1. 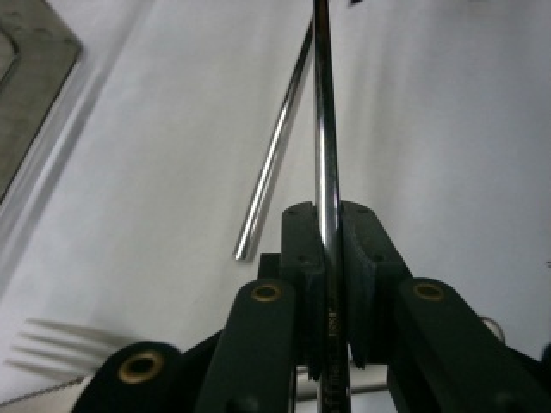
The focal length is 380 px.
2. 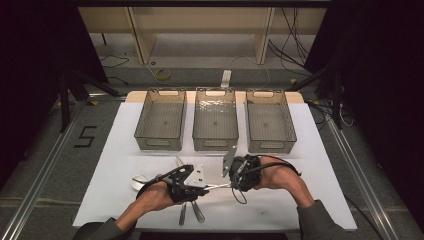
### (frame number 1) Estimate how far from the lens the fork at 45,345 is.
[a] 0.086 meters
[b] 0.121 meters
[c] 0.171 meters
c

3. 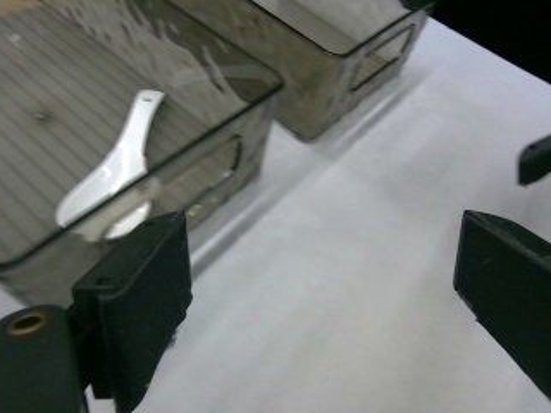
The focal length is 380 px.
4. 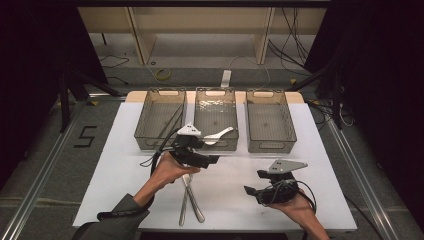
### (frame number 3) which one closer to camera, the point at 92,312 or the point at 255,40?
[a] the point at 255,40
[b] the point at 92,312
b

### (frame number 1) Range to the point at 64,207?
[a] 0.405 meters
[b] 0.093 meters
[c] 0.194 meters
c

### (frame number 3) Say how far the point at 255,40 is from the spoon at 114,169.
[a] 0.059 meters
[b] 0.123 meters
b

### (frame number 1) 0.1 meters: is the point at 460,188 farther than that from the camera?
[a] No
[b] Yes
b

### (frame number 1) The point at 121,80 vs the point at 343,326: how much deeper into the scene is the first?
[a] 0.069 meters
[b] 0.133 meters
b

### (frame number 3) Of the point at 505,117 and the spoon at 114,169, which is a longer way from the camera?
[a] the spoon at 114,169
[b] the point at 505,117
b

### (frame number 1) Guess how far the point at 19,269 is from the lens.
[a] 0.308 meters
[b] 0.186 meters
b

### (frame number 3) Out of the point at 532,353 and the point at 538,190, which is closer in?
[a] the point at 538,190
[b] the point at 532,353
b

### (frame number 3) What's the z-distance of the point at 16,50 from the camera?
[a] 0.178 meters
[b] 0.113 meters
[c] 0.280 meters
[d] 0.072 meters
c

